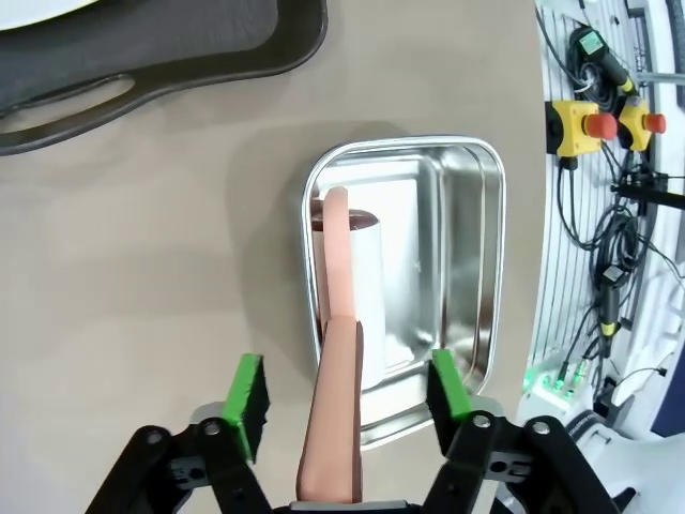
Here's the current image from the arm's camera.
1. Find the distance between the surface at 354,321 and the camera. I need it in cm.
About 18.7 cm
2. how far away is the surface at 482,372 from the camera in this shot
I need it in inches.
About 10.2 in
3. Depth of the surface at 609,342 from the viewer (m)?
About 0.690 m
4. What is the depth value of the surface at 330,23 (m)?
About 0.206 m
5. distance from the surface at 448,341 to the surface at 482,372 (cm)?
About 4.0 cm
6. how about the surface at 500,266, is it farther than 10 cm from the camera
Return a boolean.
True
